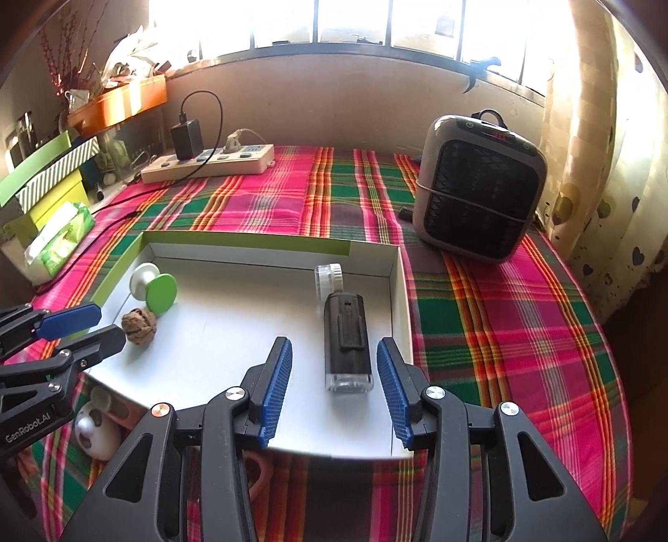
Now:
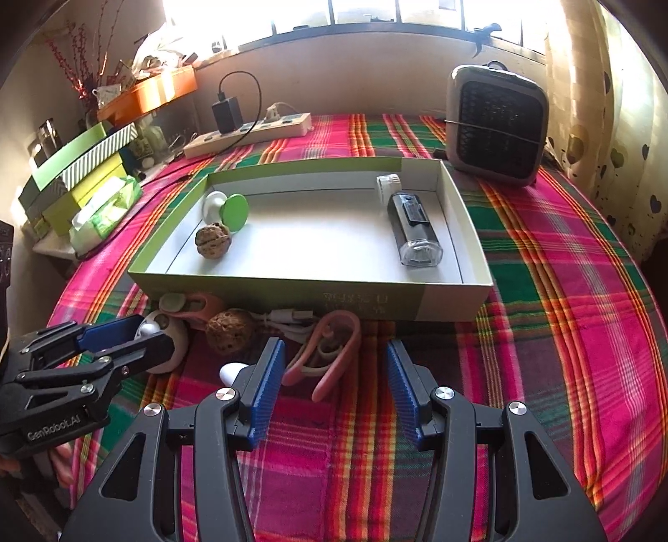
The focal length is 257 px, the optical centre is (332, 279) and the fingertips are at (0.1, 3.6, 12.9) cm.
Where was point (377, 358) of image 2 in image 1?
[288, 491]
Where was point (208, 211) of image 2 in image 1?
[135, 287]
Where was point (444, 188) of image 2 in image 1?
[396, 282]
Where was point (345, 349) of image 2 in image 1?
[254, 486]
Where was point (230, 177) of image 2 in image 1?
[167, 238]
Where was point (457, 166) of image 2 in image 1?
[423, 237]
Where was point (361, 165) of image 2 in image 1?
[303, 245]
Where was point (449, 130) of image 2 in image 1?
[418, 194]
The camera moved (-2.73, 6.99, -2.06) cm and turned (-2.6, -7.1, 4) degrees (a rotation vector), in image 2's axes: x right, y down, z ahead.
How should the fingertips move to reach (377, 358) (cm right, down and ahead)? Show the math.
Same point in image 1: (288, 491)
Lens distortion: too large to triangulate
Depth: about 13.2 cm
Right of the camera: about 2.4 cm
Down from the camera: about 4.2 cm
From the fingertips = (right, down, depth) - fingertips = (2.4, 4.2, 13.2) - (0.1, 3.6, 12.9) = (2.3, 0.6, 0.3) cm
Between the fingers? maybe
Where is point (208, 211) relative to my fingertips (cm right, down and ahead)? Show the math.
Same point in image 1: (135, 287)
Lens distortion: too large to triangulate
Depth: about 20.5 cm
Right of the camera: about -11.1 cm
Down from the camera: about -6.1 cm
From the fingertips = (right, down, depth) - fingertips = (-11.1, -6.1, 20.5) - (0.1, 3.6, 12.9) = (-11.2, -9.7, 7.6) cm
Between the fingers? no
